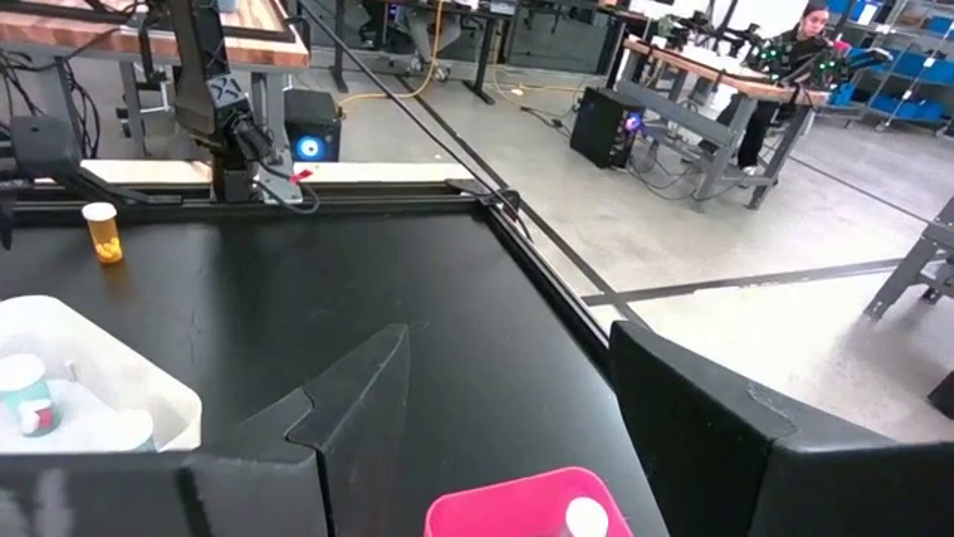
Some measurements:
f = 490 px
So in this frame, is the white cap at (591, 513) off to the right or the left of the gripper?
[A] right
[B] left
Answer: A
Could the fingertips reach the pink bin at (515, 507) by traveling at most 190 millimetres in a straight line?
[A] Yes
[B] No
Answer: B
